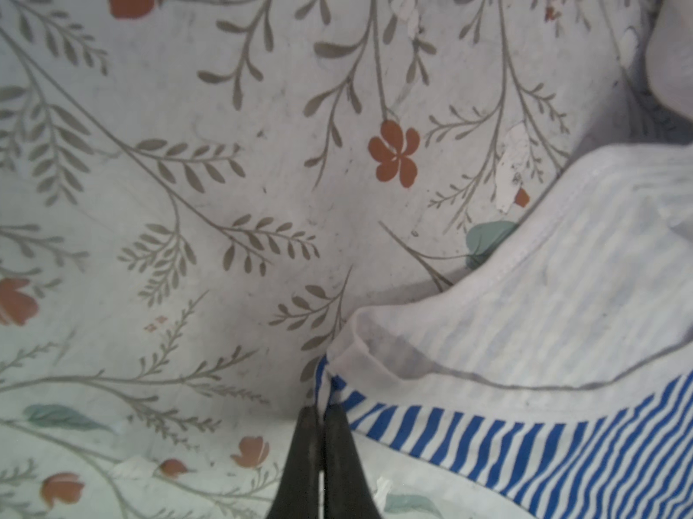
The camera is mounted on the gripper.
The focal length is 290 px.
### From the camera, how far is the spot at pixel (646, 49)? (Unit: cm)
11

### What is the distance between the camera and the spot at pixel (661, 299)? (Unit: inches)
5

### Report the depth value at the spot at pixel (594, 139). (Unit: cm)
11

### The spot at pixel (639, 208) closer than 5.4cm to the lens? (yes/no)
no

